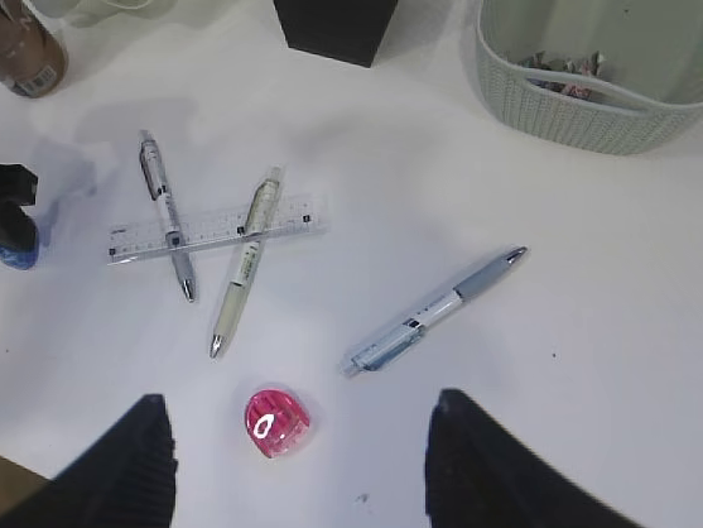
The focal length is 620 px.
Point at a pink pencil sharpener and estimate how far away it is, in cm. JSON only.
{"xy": [275, 422], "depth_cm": 40.4}
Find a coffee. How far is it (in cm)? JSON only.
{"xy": [6, 46], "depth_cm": 47.6}
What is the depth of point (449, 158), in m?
0.450
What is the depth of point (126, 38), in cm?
53.5
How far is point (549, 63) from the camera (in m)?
0.446
